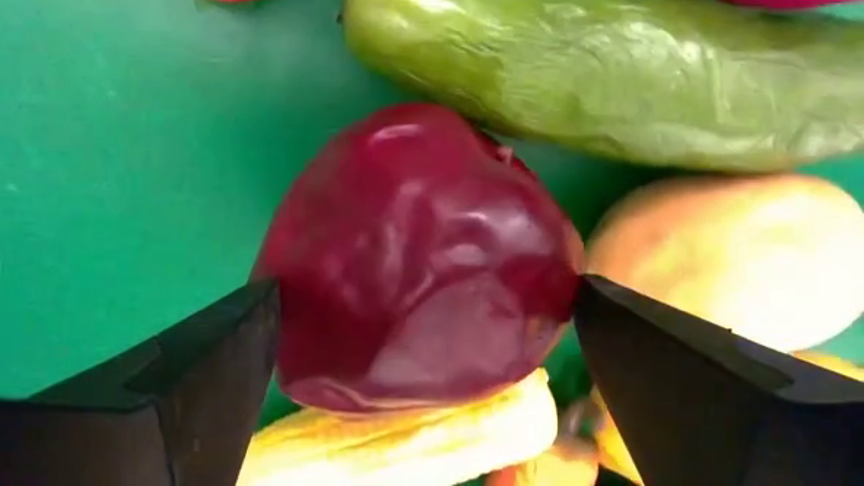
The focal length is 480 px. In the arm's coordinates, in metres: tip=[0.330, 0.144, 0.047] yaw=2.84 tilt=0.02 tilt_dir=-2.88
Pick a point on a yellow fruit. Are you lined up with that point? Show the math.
Yellow fruit: pixel (397, 435)
Going straight down, the gripper lands at: (439, 302)
Error right in the picture ~ -0.009 m
Error up in the picture ~ -0.062 m
Picture right, in the arm's axes = (cos(yaw), sin(yaw)) = (cos(2.84), sin(2.84)) = (-0.955, 0.297)
Picture up, in the arm's axes = (-sin(yaw), cos(yaw)) = (-0.297, -0.955)
Move = error right * picture right + error up * picture up = -0.009 * (-0.955, 0.297) + (-0.062) * (-0.297, -0.955) = (0.027, 0.057) m
Goal = tip + move = (0.330, 0.144) + (0.027, 0.057) = (0.357, 0.201) m
Length of the move = sqrt(0.027**2 + 0.057**2) = 0.063 m
Lined up (within 0.02 m)? 0.063 >= 0.02, so no
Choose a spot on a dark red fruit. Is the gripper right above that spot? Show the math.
Dark red fruit: pixel (419, 282)
Going straight down, the gripper lands at: (439, 302)
Error right in the picture ~ -0.006 m
Error up in the picture ~ 0.014 m
Picture right, in the arm's axes = (cos(yaw), sin(yaw)) = (cos(2.84), sin(2.84)) = (-0.955, 0.297)
Picture up, in the arm's axes = (-sin(yaw), cos(yaw)) = (-0.297, -0.955)
Move = error right * picture right + error up * picture up = -0.006 * (-0.955, 0.297) + 0.014 * (-0.297, -0.955) = (0.002, -0.015) m
Goal = tip + move = (0.330, 0.144) + (0.002, -0.015) = (0.332, 0.129) m
Length of the move = sqrt(0.002**2 + (-0.015)**2) = 0.015 m
Lined up (within 0.02 m)? 0.015 < 0.02, so yes
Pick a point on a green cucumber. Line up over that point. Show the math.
Green cucumber: pixel (602, 70)
Going straight down, the gripper lands at: (439, 302)
Error right in the picture ~ 0.039 m
Error up in the picture ~ 0.050 m
Picture right, in the arm's axes = (cos(yaw), sin(yaw)) = (cos(2.84), sin(2.84)) = (-0.955, 0.297)
Picture up, in the arm's axes = (-sin(yaw), cos(yaw)) = (-0.297, -0.955)
Move = error right * picture right + error up * picture up = 0.039 * (-0.955, 0.297) + 0.050 * (-0.297, -0.955) = (-0.052, -0.036) m
Goal = tip + move = (0.330, 0.144) + (-0.052, -0.036) = (0.278, 0.108) m
Length of the move = sqrt((-0.052)**2 + (-0.036)**2) = 0.063 m
Lined up before the move (within 0.02 m)? 0.063 >= 0.02, so no
